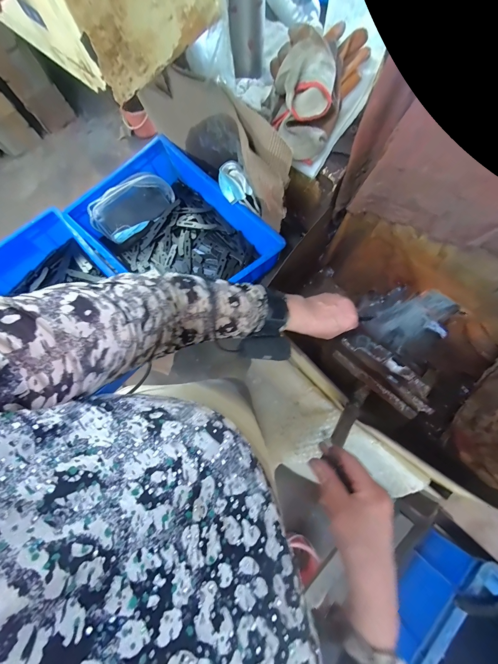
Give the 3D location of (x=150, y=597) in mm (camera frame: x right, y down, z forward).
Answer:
(-48, 130, 133)

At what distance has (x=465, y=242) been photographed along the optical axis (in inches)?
13.62

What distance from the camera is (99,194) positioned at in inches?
24.87

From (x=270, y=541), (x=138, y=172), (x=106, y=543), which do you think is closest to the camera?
(x=106, y=543)

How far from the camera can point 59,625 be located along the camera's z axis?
10.9 centimetres

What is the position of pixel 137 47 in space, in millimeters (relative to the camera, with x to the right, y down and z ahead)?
(-126, -320, 306)

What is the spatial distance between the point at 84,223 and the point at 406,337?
769 mm

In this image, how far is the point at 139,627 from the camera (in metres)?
0.12

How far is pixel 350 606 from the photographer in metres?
0.25

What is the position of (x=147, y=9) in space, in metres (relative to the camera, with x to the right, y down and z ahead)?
(-0.108, -0.345, 0.291)

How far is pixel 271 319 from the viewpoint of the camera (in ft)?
1.17

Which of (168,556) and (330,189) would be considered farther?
(330,189)

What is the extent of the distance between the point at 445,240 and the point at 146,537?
45.0 cm

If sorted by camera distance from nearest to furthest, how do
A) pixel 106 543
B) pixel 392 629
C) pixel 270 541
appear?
pixel 106 543 → pixel 270 541 → pixel 392 629

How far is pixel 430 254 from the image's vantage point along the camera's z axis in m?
0.40

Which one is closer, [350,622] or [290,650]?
[290,650]

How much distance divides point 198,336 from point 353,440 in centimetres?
37.4

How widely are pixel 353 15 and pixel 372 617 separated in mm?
814

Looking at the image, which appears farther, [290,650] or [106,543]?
[290,650]

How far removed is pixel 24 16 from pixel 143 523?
19.93 inches

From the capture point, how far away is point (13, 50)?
135.1cm

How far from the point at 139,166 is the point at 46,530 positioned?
2.437 feet

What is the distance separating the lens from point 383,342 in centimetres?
54.8
